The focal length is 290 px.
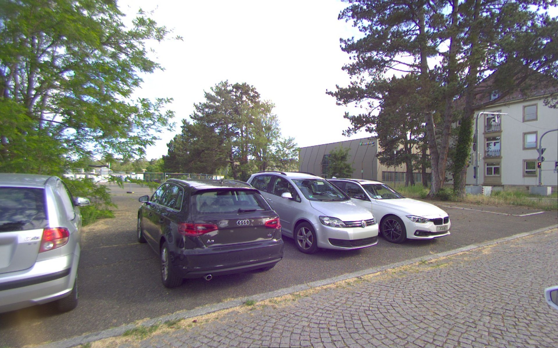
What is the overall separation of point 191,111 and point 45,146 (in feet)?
151

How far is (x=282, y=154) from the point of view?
4410 cm

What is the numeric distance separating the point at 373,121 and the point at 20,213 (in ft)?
56.1

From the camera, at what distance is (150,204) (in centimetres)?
548

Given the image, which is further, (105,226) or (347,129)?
(347,129)

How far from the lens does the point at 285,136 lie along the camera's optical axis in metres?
45.6

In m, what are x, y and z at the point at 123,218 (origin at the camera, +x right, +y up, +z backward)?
(-4.54, -1.18, -8.25)

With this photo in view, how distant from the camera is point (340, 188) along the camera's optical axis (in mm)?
7076

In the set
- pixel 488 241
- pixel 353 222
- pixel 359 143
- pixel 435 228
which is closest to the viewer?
pixel 353 222

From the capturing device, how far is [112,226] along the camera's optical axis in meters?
7.27

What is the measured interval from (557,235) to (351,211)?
6.82 metres

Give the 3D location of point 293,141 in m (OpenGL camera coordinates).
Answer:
(1.88, 5.28, -45.41)

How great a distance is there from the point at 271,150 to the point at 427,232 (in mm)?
37393

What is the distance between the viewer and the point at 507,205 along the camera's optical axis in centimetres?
1475

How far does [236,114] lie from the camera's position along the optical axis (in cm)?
4614

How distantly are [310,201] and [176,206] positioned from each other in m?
2.84

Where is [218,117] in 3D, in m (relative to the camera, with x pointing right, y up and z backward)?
(-10.60, 9.51, -48.34)

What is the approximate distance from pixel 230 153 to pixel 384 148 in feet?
90.6

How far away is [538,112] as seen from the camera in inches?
1435

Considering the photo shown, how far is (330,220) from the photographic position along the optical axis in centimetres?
550

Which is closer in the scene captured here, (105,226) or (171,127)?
(105,226)

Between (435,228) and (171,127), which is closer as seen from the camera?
(435,228)

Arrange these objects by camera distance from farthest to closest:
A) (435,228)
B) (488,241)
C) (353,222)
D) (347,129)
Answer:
(347,129)
(488,241)
(435,228)
(353,222)
